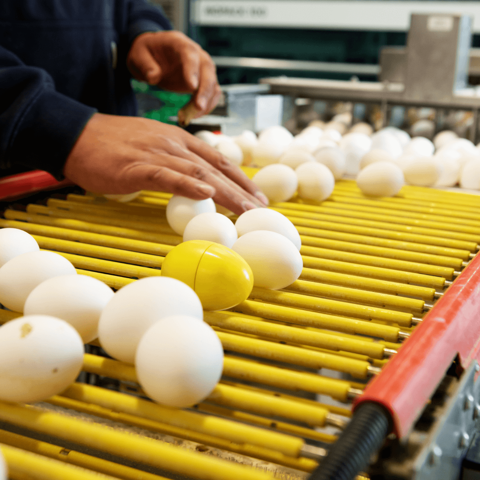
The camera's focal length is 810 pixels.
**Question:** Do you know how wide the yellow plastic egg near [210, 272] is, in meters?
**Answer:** My estimate is 0.035 meters.

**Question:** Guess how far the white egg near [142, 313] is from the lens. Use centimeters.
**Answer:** It's 42.1 centimeters away.

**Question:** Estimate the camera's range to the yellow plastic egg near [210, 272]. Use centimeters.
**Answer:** 47.0 centimeters.

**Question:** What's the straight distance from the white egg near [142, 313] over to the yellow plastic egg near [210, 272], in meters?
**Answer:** About 0.062 meters.

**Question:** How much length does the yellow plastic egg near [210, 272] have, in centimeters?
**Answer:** Somewhere around 5.3 centimeters.

